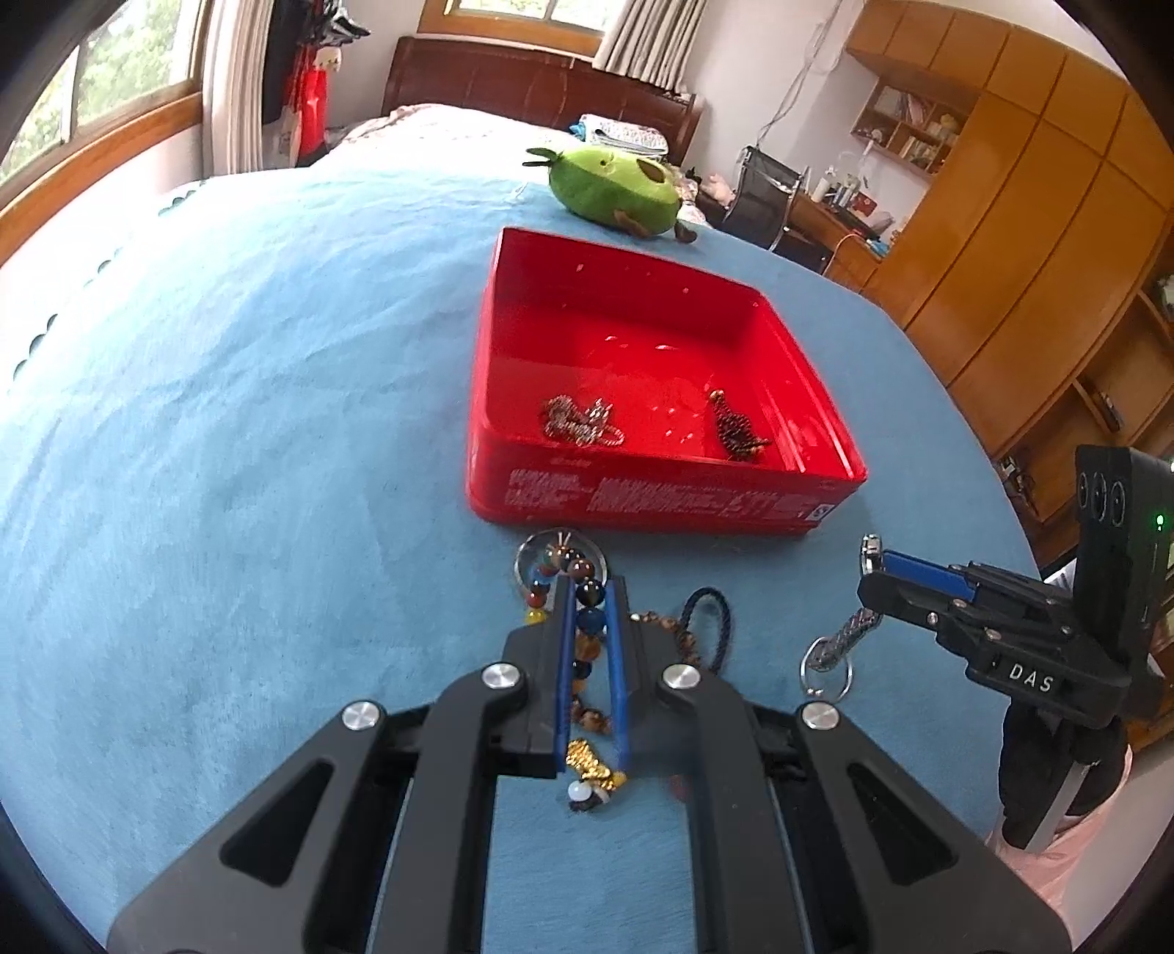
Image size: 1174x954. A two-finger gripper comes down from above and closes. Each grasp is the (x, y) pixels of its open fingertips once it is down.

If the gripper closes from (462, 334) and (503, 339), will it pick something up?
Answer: Yes

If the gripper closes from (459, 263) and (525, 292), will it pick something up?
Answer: Yes

